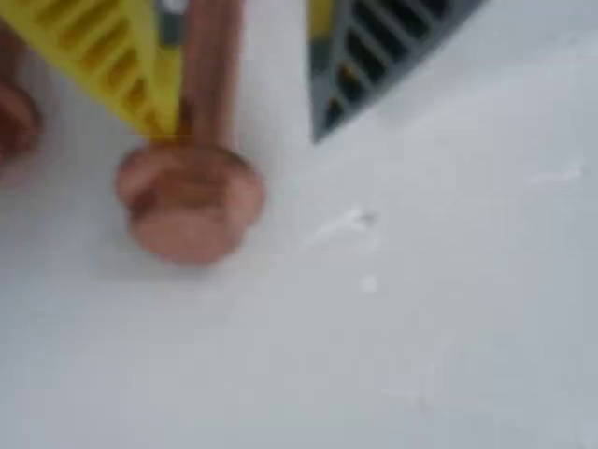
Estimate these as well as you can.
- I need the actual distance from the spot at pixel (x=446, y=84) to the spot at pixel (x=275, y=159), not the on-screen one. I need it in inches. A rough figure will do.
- Best guess: 3 in.
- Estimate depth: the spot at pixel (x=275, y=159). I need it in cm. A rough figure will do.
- I'd say 16 cm.
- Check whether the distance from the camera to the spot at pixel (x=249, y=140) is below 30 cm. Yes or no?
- Yes
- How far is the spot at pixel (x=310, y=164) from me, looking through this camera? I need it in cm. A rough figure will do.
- Depth: 16 cm.
